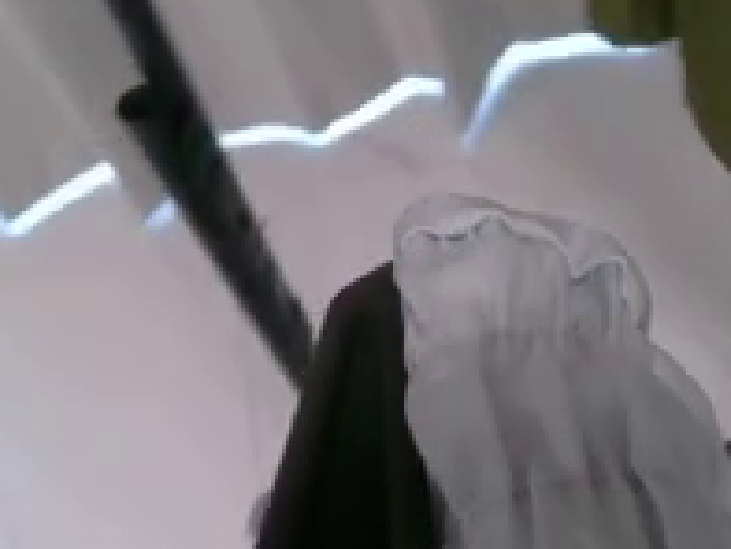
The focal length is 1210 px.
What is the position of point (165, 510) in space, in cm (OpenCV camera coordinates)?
(-22.3, 26.5, 133.7)

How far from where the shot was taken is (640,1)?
2.534 feet

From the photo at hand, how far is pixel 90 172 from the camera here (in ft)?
5.210

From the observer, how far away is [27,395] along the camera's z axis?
1.463 m

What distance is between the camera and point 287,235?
4.974 feet

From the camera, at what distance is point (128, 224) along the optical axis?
1575 millimetres

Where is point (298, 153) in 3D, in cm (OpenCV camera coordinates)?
(-8.6, -15.4, 158.5)

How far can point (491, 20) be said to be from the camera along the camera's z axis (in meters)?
1.493

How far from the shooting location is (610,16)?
0.779m

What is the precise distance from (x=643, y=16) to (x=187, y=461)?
0.791 m

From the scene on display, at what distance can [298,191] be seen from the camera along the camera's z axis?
1.553 m

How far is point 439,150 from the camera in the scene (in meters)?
1.535

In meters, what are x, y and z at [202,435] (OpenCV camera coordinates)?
(-0.187, 0.188, 1.381)

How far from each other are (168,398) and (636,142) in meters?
0.636

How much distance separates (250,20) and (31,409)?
1.765ft
